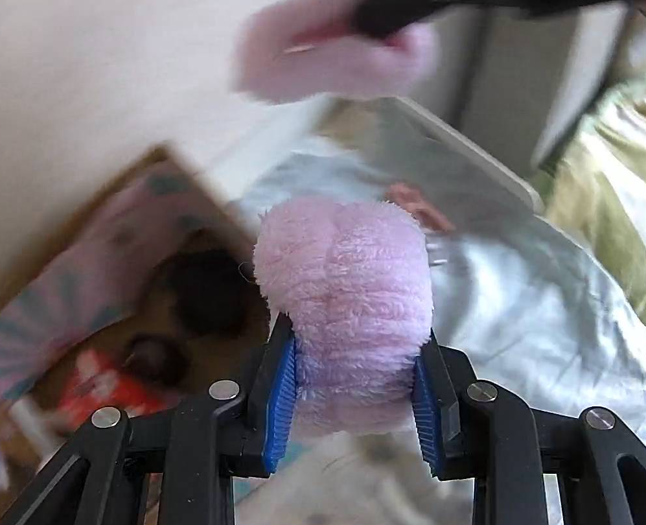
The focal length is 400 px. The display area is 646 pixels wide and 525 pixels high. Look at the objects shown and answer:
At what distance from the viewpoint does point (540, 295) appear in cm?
28.0

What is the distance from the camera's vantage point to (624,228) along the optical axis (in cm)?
43.1

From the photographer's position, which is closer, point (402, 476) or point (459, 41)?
point (402, 476)

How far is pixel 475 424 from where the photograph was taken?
0.239 ft

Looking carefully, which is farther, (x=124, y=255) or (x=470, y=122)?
(x=470, y=122)

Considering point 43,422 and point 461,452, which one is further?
point 43,422

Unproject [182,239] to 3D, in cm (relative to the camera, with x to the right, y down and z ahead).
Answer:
(-11.4, -1.7, 30.9)

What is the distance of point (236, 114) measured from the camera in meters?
0.293

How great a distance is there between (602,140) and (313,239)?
0.586 meters

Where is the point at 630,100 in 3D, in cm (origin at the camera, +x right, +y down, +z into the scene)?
(56.5, -28.9, 52.9)

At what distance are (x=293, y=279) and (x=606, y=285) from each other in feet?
0.955

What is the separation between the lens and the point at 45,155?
0.650 feet

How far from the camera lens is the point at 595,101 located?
0.538m

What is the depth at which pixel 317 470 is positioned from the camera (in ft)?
0.835

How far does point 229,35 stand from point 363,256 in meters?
0.206

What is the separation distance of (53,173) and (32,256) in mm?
70

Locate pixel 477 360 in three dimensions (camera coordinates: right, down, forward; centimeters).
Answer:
(11.0, 7.3, 26.9)

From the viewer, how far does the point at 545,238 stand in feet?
0.971

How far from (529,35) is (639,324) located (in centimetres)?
34.5

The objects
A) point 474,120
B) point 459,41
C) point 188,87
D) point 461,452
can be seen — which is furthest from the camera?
point 474,120

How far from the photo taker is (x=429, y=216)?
314 millimetres

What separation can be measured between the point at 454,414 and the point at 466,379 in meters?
0.013

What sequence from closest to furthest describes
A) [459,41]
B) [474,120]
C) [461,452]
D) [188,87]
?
[461,452]
[188,87]
[459,41]
[474,120]
